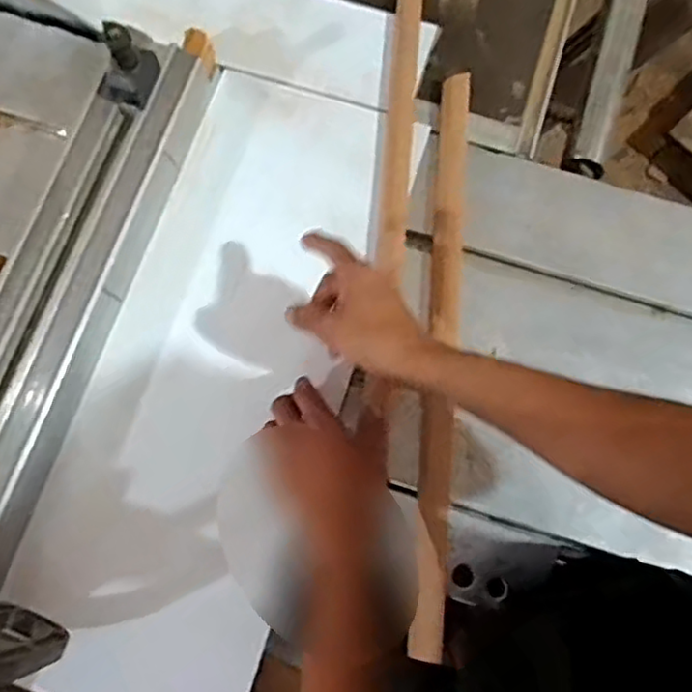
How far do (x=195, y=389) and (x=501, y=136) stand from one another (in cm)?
40.3

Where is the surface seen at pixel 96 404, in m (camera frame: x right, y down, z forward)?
(-0.223, 0.052, 0.600)

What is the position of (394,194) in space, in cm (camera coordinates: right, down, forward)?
(4.9, -15.0, 66.8)

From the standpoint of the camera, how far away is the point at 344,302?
513 mm

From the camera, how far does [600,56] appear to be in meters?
0.784

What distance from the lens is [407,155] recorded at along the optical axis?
67.9 centimetres

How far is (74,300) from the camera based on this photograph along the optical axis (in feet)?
1.979

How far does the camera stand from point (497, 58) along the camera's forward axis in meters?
0.723

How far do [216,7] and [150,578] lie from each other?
590 millimetres

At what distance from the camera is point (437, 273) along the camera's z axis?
65.8cm

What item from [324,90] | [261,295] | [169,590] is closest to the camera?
[169,590]

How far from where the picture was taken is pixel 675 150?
62.40 inches

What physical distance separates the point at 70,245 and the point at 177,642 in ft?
1.176

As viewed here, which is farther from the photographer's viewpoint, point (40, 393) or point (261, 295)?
point (261, 295)

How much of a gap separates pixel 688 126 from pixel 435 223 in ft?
3.858

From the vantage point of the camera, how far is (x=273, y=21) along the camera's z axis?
0.730 meters

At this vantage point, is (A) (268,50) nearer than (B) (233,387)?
No

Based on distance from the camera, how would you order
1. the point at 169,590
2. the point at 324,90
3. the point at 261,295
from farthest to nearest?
1. the point at 324,90
2. the point at 261,295
3. the point at 169,590

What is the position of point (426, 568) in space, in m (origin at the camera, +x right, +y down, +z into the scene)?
(0.068, 0.188, 0.566)

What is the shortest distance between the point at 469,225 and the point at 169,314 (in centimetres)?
30.3

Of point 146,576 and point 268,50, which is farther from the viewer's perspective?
point 268,50

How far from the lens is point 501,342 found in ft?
2.121

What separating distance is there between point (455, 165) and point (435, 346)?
26.7 centimetres
